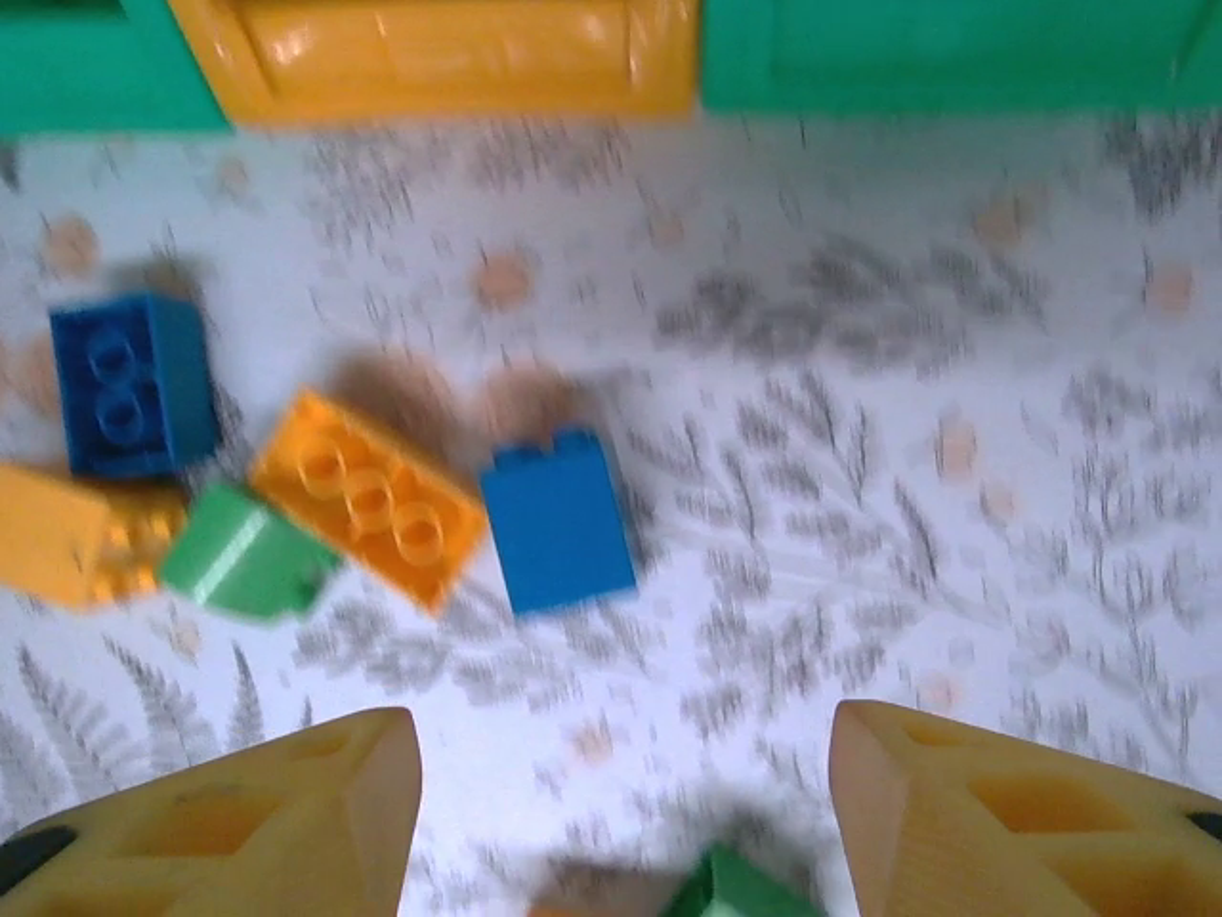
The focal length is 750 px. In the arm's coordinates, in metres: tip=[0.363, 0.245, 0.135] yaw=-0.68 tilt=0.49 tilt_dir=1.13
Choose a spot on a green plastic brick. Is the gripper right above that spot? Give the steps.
Green plastic brick: at (239, 558)
Going straight down, the gripper lands at: (674, 598)
Gap right in the picture: about -0.114 m
Gap up in the picture: about 0.015 m
Picture right, in the arm's axes = (cos(yaw), sin(yaw)) = (cos(-0.68), sin(-0.68)) = (0.778, -0.629)
Picture up, in the arm's axes = (-sin(yaw), cos(yaw)) = (0.629, 0.778)
Move = gap right * picture right + gap up * picture up = -0.114 * (0.778, -0.629) + 0.015 * (0.629, 0.778) = (-0.079, 0.083) m
Target = tip + move = (0.363, 0.245) + (-0.079, 0.083) = (0.284, 0.328) m
Distance to move = sqrt((-0.079)^2 + 0.083^2) = 0.115 m
Lined up (within 0.02 m)? 0.115 >= 0.02, so no
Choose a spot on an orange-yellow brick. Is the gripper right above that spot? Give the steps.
Orange-yellow brick: at (337, 472)
Going straight down, the gripper lands at: (674, 598)
Gap right in the picture: about -0.090 m
Gap up in the picture: about 0.038 m
Picture right, in the arm's axes = (cos(yaw), sin(yaw)) = (cos(-0.68), sin(-0.68)) = (0.778, -0.629)
Picture up, in the arm's axes = (-sin(yaw), cos(yaw)) = (0.629, 0.778)
Move = gap right * picture right + gap up * picture up = -0.090 * (0.778, -0.629) + 0.038 * (0.629, 0.778) = (-0.046, 0.086) m
Target = tip + move = (0.363, 0.245) + (-0.046, 0.086) = (0.317, 0.331) m
Distance to move = sqrt((-0.046)^2 + 0.086^2) = 0.098 m
Lined up (within 0.02 m)? 0.098 >= 0.02, so no
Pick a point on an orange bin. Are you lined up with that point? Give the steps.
Orange bin: at (287, 62)
Going straight down, the gripper lands at: (674, 598)
Gap right in the picture: about -0.088 m
Gap up in the picture: about 0.136 m
Picture right, in the arm's axes = (cos(yaw), sin(yaw)) = (cos(-0.68), sin(-0.68)) = (0.778, -0.629)
Picture up, in the arm's axes = (-sin(yaw), cos(yaw)) = (0.629, 0.778)
Move = gap right * picture right + gap up * picture up = -0.088 * (0.778, -0.629) + 0.136 * (0.629, 0.778) = (0.017, 0.161) m
Target = tip + move = (0.363, 0.245) + (0.017, 0.161) = (0.380, 0.406) m
Distance to move = sqrt(0.017^2 + 0.161^2) = 0.162 m
Lined up (within 0.02 m)? 0.162 >= 0.02, so no
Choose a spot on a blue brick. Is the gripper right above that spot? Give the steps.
Blue brick: at (128, 352)
Going straight down, the gripper lands at: (674, 598)
Gap right in the picture: about -0.153 m
Gap up in the picture: about 0.073 m
Picture right, in the arm's axes = (cos(yaw), sin(yaw)) = (cos(-0.68), sin(-0.68)) = (0.778, -0.629)
Picture up, in the arm's axes = (-sin(yaw), cos(yaw)) = (0.629, 0.778)
Move = gap right * picture right + gap up * picture up = -0.153 * (0.778, -0.629) + 0.073 * (0.629, 0.778) = (-0.073, 0.153) m
Target = tip + move = (0.363, 0.245) + (-0.073, 0.153) = (0.290, 0.398) m
Distance to move = sqrt((-0.073)^2 + 0.153^2) = 0.170 m
Lined up (within 0.02 m)? 0.170 >= 0.02, so no
